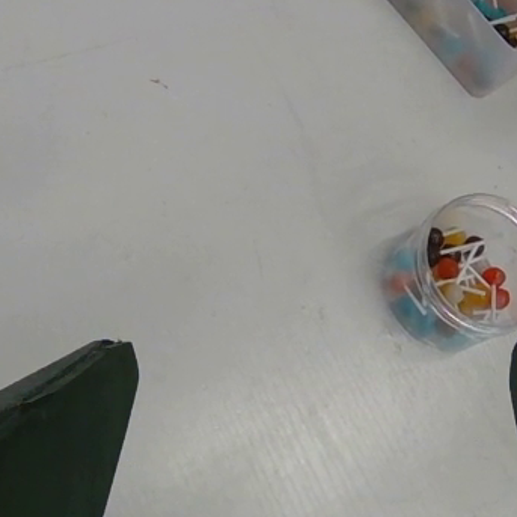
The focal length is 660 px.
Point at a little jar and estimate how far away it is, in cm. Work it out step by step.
Location: (469, 269)
Edges: (429, 217), (510, 332)
Size in pixels = sqrt((510 - 429)^2 + (332 - 217)^2) = 141 px
True size: about 8.1 cm
Distance = focal length * true size / size in pixels = 660 * 8.1 / 141 = 37.9 cm
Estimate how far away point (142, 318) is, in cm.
37.5
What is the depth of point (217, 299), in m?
0.389
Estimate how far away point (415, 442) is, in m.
0.392
